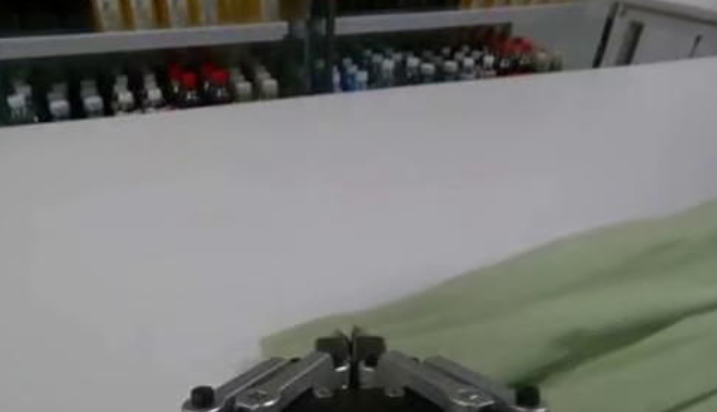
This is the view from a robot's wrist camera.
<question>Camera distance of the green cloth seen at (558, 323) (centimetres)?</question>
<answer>Approximately 29.8 cm</answer>
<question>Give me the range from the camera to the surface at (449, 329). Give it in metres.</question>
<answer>Approximately 0.288 m</answer>
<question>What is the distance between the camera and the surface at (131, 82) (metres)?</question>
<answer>Approximately 1.235 m</answer>
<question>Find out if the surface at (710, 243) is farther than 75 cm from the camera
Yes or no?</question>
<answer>No</answer>
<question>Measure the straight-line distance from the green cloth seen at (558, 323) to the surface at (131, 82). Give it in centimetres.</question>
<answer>Approximately 123.6 cm</answer>
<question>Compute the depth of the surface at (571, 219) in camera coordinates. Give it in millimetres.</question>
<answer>Approximately 400 mm</answer>
